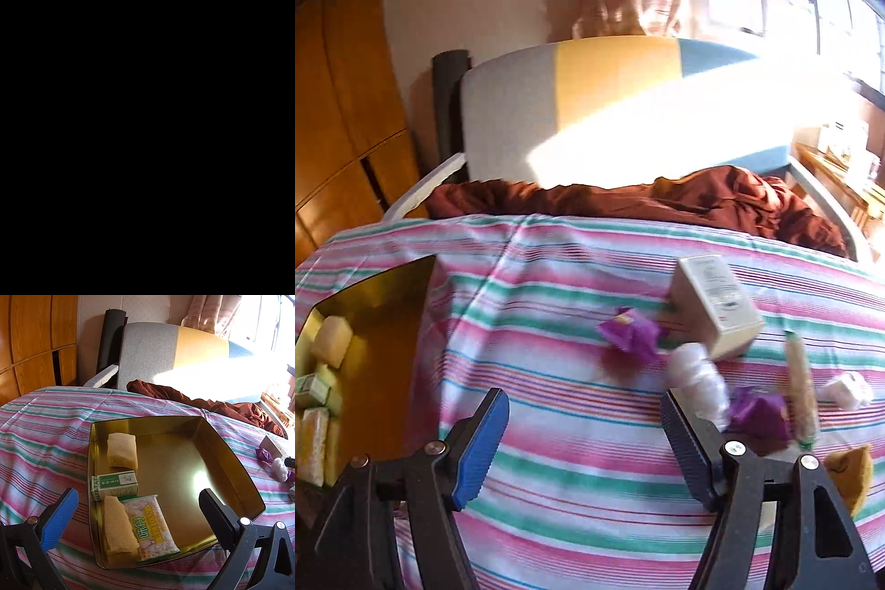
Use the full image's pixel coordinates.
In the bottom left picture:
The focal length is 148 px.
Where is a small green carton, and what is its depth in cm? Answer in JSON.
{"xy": [114, 486], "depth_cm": 21.6}
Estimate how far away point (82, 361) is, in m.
1.16
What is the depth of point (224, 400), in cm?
91.4
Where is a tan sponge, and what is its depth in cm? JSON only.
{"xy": [118, 525], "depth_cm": 14.8}
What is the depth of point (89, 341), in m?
1.03
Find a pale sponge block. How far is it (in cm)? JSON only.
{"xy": [122, 450], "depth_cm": 27.1}
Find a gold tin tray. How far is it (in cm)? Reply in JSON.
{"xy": [231, 455], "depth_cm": 26.5}
